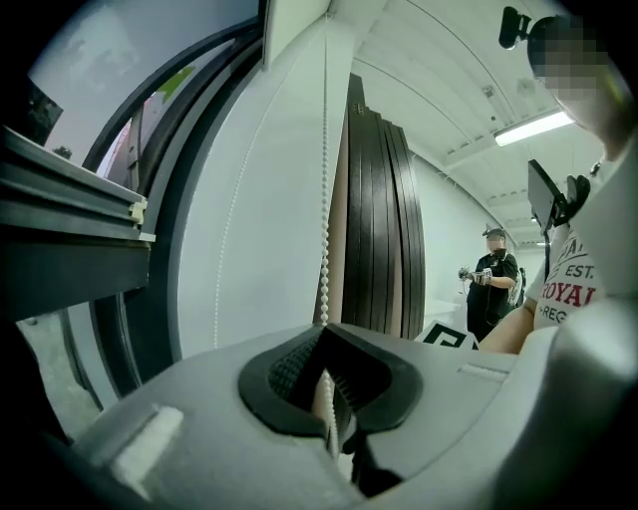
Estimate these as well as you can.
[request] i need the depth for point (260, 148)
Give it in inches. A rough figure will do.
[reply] 9 inches
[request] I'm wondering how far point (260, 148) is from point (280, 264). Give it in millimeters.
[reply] 215 millimeters
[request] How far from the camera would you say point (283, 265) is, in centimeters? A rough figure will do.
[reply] 25 centimeters
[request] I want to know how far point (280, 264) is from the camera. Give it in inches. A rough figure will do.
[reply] 10 inches
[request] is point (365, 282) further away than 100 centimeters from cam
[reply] no
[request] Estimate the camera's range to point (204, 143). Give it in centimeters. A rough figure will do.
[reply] 19 centimeters
